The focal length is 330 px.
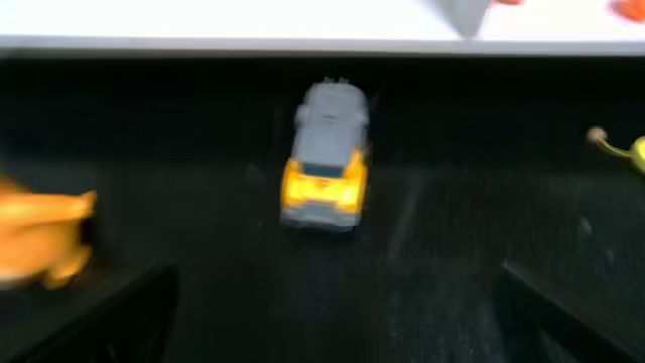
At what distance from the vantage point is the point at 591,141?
1.045 feet

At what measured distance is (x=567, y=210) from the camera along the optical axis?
0.899ft

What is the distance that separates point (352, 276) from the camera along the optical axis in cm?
24.4

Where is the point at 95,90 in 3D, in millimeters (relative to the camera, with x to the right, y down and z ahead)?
(-264, -111, 389)

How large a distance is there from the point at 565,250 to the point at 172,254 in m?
0.309

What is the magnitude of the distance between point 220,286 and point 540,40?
0.323 meters

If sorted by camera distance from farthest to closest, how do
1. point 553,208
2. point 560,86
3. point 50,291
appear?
point 560,86
point 553,208
point 50,291

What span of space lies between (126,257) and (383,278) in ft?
0.661

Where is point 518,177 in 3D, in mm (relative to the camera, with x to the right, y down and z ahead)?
(185, -4, 295)

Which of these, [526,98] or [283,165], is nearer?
[283,165]

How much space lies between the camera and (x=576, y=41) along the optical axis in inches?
10.46

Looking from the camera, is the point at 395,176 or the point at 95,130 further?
the point at 95,130

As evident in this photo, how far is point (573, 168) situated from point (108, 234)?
1.368ft

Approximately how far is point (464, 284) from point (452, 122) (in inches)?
6.84

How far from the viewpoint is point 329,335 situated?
0.723 ft

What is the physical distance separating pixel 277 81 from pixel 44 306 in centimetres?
30.2

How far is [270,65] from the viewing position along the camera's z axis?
0.411 meters

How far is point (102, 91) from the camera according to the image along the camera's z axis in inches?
15.25

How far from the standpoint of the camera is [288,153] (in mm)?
320

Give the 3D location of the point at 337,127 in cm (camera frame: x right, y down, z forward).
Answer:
(1.6, -3.9, 23.4)

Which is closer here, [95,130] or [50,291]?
[50,291]

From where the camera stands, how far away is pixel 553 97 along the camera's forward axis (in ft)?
1.181

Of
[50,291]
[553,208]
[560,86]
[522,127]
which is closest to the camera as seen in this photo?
[50,291]
